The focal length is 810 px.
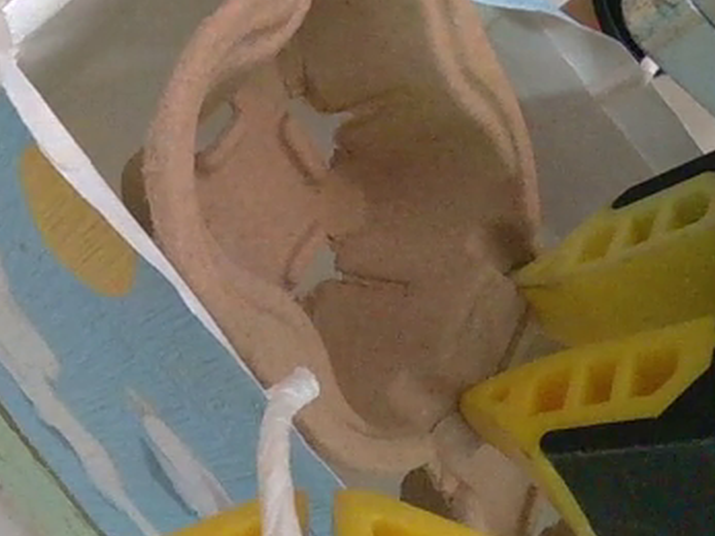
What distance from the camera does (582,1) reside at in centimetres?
57.7

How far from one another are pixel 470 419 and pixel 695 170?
7.3cm

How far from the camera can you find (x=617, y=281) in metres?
0.180

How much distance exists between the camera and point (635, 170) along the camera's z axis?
0.253 metres

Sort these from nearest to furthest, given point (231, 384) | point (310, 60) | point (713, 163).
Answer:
point (231, 384), point (713, 163), point (310, 60)

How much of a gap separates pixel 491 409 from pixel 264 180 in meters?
0.074

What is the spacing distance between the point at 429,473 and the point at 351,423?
0.094 ft

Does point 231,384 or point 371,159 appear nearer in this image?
point 231,384

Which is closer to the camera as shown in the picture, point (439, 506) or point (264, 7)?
point (264, 7)

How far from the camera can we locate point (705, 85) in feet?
0.342

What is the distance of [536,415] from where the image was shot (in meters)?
0.165

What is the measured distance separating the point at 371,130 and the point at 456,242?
1.38 inches

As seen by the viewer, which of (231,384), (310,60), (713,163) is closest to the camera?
(231,384)

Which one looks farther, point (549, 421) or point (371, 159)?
point (371, 159)

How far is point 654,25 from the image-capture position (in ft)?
0.336

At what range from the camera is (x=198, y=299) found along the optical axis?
0.135 m

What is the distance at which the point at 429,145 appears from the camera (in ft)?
0.669

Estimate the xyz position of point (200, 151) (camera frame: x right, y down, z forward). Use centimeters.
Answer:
(-3.5, -2.6, 17.7)

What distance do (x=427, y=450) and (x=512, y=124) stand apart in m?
0.083

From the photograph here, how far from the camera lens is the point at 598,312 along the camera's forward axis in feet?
0.620

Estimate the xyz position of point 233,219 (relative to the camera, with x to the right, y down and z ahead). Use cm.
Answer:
(-2.9, -1.1, 18.6)

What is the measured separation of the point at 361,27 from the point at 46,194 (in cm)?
8.4

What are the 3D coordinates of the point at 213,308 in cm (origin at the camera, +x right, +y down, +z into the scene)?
(-2.4, 0.7, 13.6)
